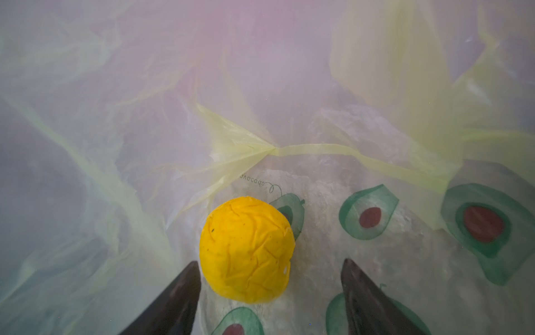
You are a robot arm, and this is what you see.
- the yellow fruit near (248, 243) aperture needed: 2.5 inches
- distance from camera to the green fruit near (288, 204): 7.2 inches
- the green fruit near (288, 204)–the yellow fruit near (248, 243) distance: 3.0 inches
